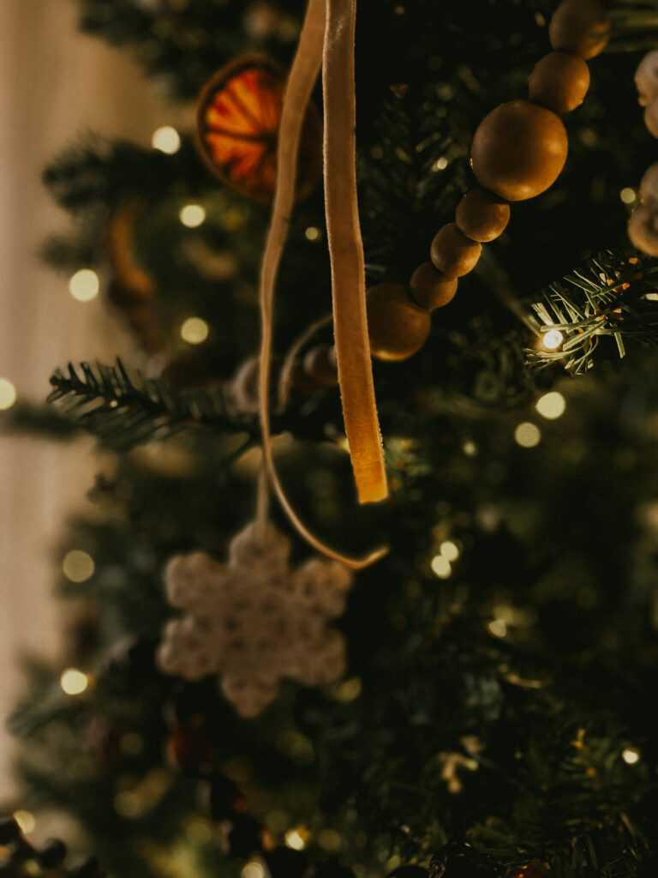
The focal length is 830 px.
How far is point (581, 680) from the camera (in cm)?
34.1
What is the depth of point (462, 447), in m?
0.378
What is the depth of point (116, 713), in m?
0.433
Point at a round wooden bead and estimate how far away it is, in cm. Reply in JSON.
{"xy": [518, 150], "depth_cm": 23.4}
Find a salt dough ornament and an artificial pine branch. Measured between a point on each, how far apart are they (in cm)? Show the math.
Salt dough ornament: at (254, 619), depth: about 35.5 cm
Artificial pine branch: at (135, 406), depth: about 32.4 cm
Gap in the image plane: about 10.0 cm
Depth gap = 35.5 - 32.4 = 3.1 cm
Straight-line distance = sqrt(gap in the image plane^2 + depth gap^2) = sqrt(10.0^2 + 3.1^2) = 10.5 cm
